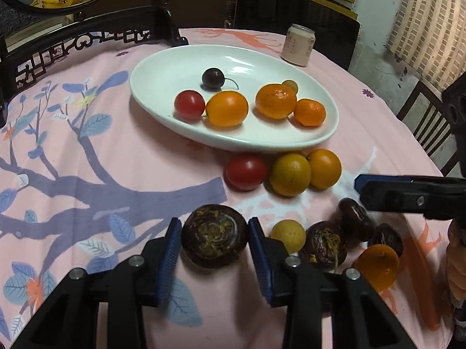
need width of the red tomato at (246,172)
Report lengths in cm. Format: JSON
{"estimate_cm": 3.5}
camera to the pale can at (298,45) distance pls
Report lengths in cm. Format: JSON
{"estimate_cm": 35.3}
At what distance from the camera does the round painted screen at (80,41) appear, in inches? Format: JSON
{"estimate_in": 10.6}
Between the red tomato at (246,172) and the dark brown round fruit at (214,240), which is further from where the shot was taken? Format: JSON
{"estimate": "red tomato"}
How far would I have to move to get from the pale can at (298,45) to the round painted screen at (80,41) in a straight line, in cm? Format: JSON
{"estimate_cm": 43.8}
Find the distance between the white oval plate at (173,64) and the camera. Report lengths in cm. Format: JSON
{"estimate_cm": 27.0}
